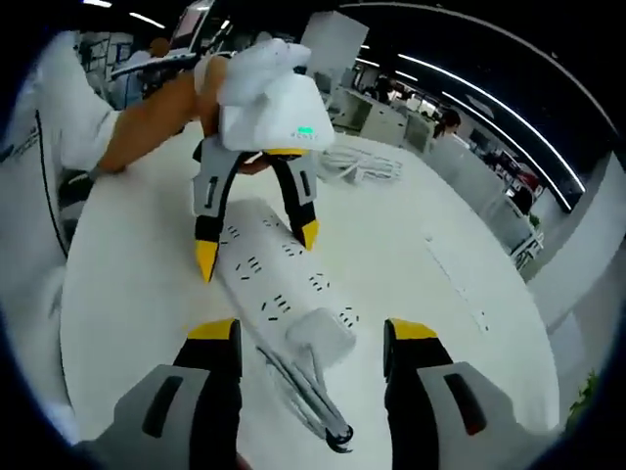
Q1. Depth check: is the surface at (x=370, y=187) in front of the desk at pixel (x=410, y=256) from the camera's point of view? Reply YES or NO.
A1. NO.

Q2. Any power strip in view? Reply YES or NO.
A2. YES.

